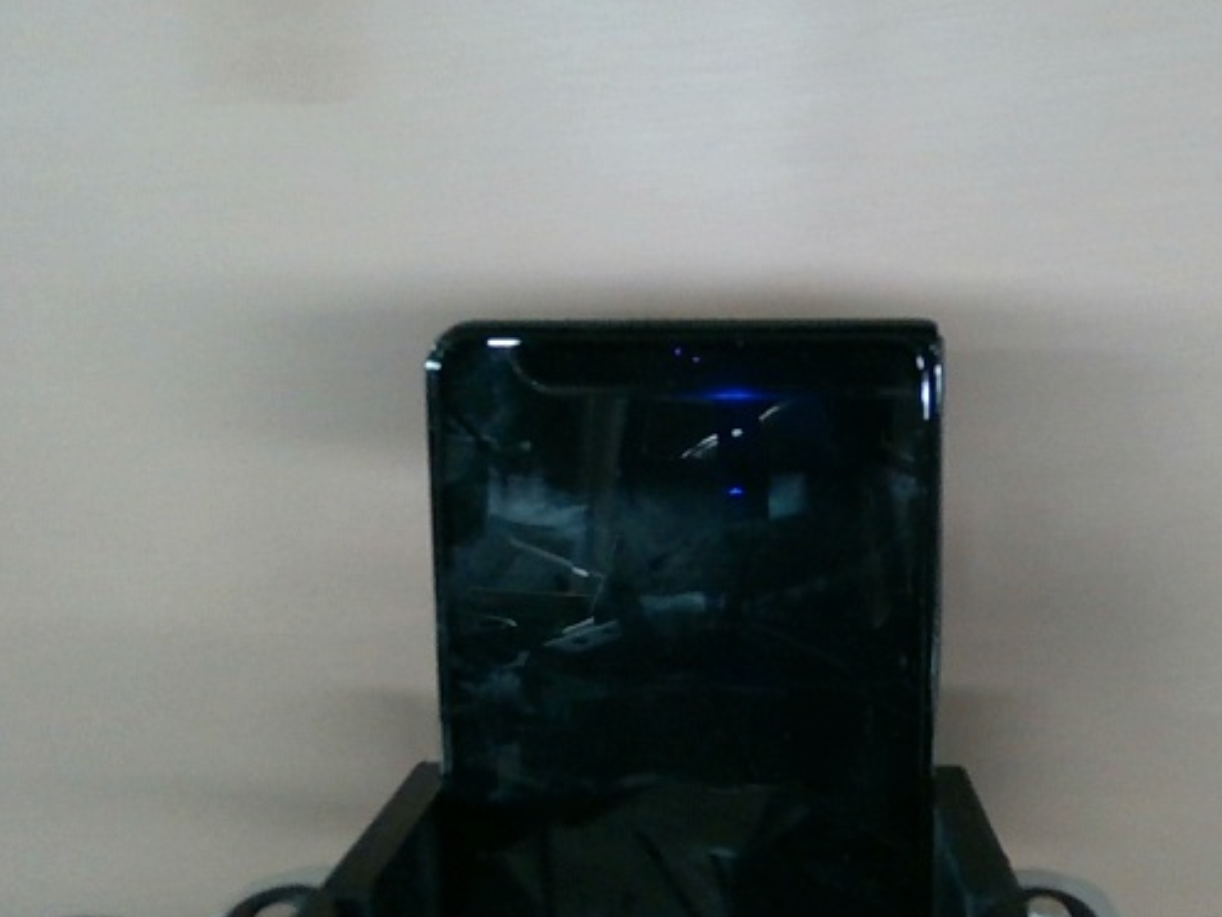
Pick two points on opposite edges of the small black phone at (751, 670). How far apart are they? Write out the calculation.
Real size ≈ 6.8 cm
Opposite edges: (442, 670), (934, 670)
Size in pixels = 934 − 442 = 492 px
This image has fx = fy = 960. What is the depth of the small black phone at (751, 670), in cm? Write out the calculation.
Depth = focal length × real size / size in pixels = 960 × 6.8 / 492 = 13.3 cm
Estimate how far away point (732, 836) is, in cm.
13.3
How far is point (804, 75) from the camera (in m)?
0.16
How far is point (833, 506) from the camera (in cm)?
12.8
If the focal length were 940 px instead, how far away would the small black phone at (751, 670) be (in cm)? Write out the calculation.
Depth = focal length × real size / size in pixels = 940 × 6.8 / 492 = 13.0 cm
